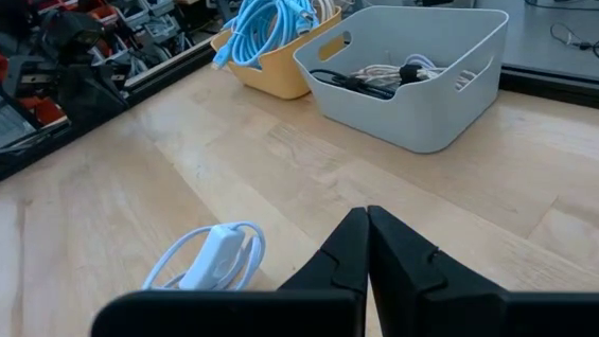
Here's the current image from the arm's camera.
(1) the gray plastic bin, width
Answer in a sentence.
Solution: I'd say 19.8 centimetres.
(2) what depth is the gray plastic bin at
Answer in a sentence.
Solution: That's 28.3 centimetres.
